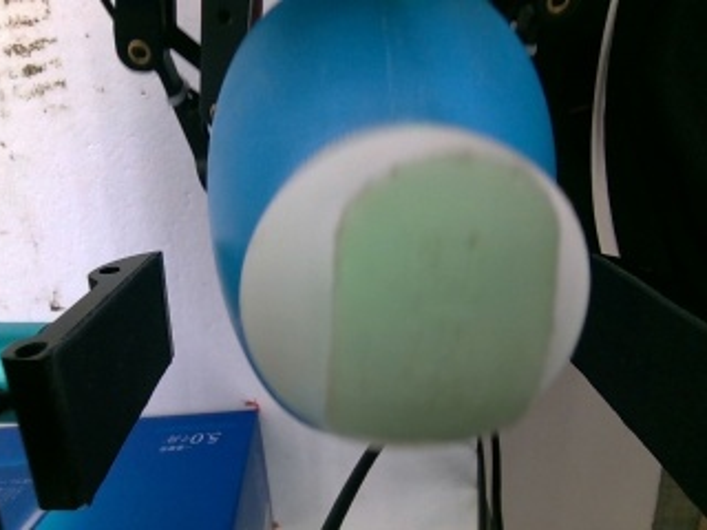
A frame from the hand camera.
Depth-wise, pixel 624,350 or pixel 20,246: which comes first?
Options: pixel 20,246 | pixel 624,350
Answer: pixel 624,350
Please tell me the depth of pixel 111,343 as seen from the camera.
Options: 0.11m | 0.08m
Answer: 0.08m
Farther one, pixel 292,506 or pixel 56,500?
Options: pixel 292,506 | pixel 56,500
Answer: pixel 292,506
